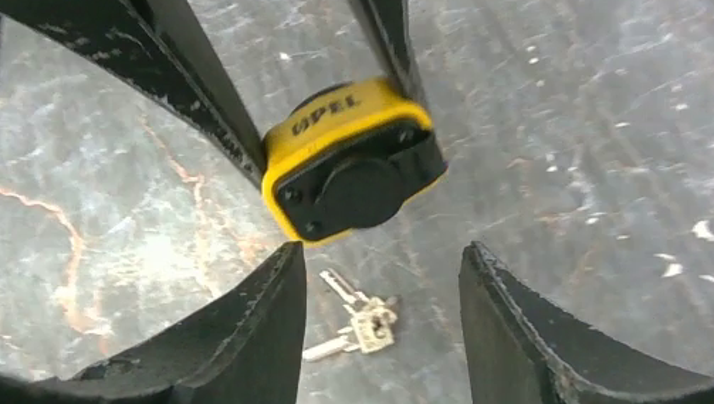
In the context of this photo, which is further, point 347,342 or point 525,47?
point 525,47

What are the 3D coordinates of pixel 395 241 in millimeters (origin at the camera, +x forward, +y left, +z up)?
(294, -19, -19)

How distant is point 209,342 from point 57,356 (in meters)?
0.244

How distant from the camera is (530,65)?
1.031 feet

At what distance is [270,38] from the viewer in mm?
335

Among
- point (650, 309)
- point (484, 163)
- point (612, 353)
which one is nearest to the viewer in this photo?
point (612, 353)

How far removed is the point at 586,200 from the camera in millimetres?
290

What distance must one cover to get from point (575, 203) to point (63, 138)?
26.5cm

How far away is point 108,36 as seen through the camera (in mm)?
130

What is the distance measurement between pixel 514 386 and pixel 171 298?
0.803ft

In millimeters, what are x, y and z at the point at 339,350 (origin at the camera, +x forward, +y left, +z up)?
(281, 7, -67)

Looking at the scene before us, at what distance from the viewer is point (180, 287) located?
29.8 cm

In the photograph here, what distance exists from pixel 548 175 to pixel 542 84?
0.164 feet

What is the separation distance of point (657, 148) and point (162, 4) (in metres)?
0.245

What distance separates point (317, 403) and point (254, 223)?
0.090 metres

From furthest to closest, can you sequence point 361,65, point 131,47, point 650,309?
point 361,65 > point 650,309 > point 131,47

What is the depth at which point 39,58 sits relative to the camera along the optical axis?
13.61 inches

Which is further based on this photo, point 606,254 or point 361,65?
point 361,65

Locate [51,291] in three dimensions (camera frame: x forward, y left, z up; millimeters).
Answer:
(304, 147, -43)

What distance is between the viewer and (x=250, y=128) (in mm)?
181

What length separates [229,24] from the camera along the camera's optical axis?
1.115ft

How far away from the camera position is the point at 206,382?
68 mm

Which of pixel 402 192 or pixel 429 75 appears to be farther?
pixel 429 75
